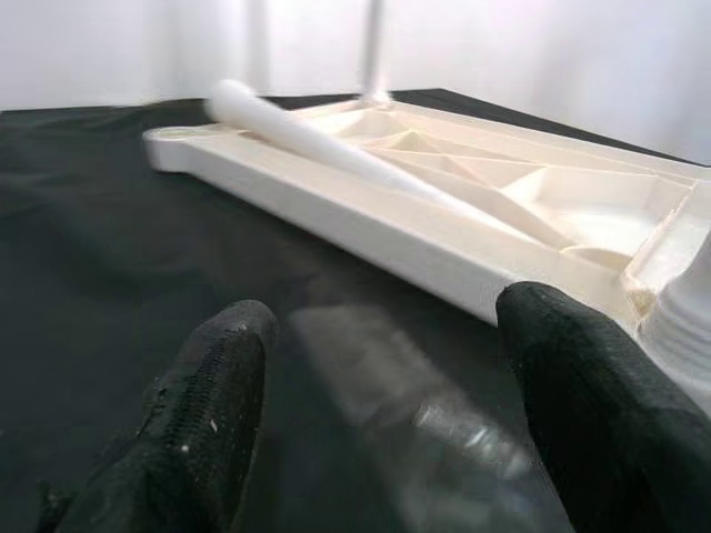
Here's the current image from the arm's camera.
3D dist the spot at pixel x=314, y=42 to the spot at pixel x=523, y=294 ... 861 mm
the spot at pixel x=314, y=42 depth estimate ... 834 mm
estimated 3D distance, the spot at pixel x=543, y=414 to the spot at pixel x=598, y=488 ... 16 mm
